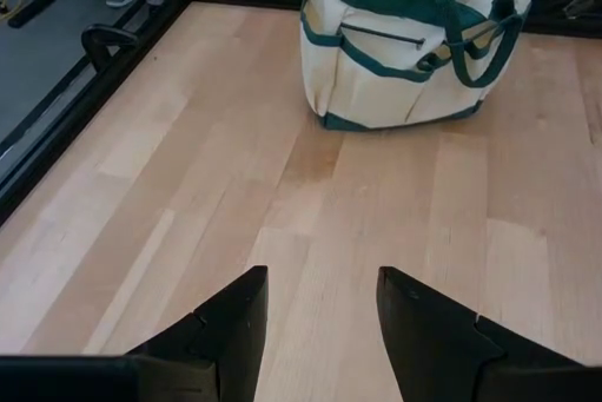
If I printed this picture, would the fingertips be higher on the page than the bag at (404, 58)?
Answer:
No.
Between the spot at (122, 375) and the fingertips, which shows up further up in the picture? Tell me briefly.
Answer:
The fingertips are further up in the picture.
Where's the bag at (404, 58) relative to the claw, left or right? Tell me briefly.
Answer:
Right.
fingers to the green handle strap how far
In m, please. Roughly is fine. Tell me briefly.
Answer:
About 0.31 meters straight-line.
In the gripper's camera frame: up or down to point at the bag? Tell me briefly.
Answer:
Shift up.
